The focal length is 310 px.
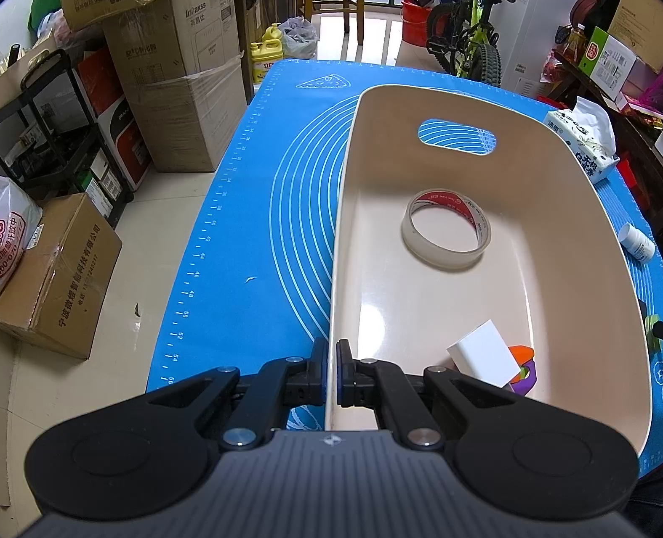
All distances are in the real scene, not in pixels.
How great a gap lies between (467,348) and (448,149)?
0.192 metres

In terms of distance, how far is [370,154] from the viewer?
0.278m

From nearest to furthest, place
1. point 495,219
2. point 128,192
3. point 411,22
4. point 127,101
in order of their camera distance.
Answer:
point 495,219
point 127,101
point 128,192
point 411,22

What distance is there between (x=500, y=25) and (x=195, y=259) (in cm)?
167.1

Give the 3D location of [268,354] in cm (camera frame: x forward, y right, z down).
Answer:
(23.3, -4.9, 6.6)

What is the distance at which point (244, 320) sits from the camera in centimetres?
24.6

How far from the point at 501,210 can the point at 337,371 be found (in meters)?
0.288

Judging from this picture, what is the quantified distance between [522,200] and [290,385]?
0.306m

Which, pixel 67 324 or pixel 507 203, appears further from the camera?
pixel 67 324

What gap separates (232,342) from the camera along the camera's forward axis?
236 mm

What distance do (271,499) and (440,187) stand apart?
320 mm

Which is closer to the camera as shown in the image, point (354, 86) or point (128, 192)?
point (354, 86)

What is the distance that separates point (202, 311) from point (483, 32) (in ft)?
3.571

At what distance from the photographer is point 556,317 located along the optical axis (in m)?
0.223

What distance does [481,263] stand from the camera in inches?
10.97

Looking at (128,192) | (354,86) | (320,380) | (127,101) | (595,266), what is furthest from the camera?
(128,192)

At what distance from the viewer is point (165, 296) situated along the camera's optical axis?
749 millimetres

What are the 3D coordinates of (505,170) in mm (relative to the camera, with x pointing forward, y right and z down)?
(275, 178, -102)

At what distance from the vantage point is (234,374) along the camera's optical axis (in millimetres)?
88

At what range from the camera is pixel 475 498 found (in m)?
0.039

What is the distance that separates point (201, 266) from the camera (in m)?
0.270

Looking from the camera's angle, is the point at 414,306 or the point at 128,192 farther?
the point at 128,192

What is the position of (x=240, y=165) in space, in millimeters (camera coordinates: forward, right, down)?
(337, -105, -119)
